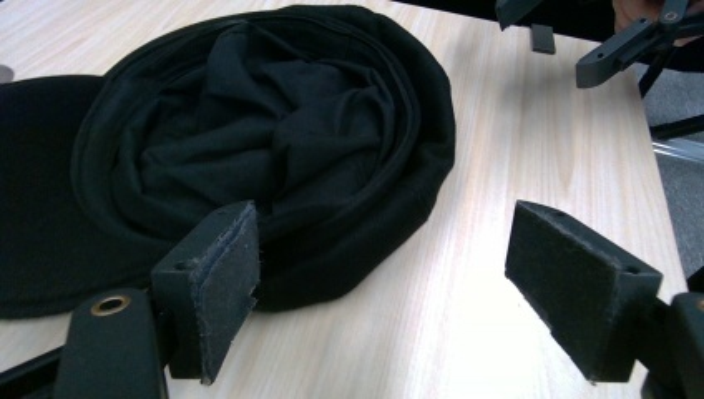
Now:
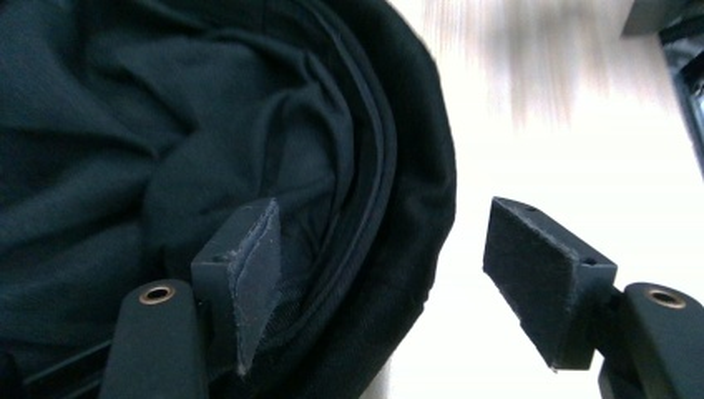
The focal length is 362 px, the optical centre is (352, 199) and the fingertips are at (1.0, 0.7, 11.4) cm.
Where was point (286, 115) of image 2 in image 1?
[355, 101]
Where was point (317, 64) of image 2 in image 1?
[377, 75]
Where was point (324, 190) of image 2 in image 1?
[373, 143]
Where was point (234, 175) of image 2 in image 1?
[323, 129]
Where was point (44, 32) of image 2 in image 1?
[235, 48]
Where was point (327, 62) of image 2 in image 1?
[383, 76]
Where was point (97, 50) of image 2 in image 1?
[249, 66]
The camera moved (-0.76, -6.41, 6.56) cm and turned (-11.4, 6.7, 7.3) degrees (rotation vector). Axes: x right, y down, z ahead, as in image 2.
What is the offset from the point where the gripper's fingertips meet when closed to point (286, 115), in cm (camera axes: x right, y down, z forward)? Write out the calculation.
In image 1: (355, 101)
Lens distortion: small
Without the rotation = (355, 101) rotated by (11.4, -6.7, -7.3) degrees = (293, 20)
Parallax in y = 20 - 115 = -95 px
Pixels from centre = 20 - 199 = -179 px
Depth = (focal length * move down - pixels from centre * move ahead) / parallax = (362 * (-6.41) - (-179) * 6.56) / (-95) = (-2320.42 - (-1174.24)) / (-95) = -1146.18 / (-95) = 12.1 cm
Right of the camera = (x - centre x) * depth / focal length = (286 - 352) * 12.1 / 362 = -2.2 cm
Down from the camera = (y - centre y) * depth / focal length = (115 - 199) * 12.1 / 362 = -2.8 cm
From the fingertips = (right, down, depth) - fingertips = (-2.2, -2.8, 12.1) - (1.0, 0.7, 11.4) = (-3.2, -3.5, 0.7) cm
Between the fingers? no
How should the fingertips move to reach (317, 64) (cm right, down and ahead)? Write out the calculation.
In image 1: (377, 75)
Lens distortion: small
Without the rotation = (377, 75) rotated by (11.4, -6.7, -7.3) degrees = (313, -12)
Parallax in y = -12 - 64 = -76 px
Pixels from centre = -12 - 199 = -211 px
Depth = (focal length * move down - pixels from centre * move ahead) / parallax = (362 * (-6.41) - (-211) * 6.56) / (-76) = (-2320.42 - (-1384.16)) / (-76) = -936.26 / (-76) = 12.3 cm
Right of the camera = (x - centre x) * depth / focal length = (317 - 352) * 12.3 / 362 = -1.2 cm
Down from the camera = (y - centre y) * depth / focal length = (64 - 199) * 12.3 / 362 = -4.6 cm
From the fingertips = (right, down, depth) - fingertips = (-1.2, -4.6, 12.3) - (1.0, 0.7, 11.4) = (-2.2, -5.3, 0.9) cm
Between the fingers? no
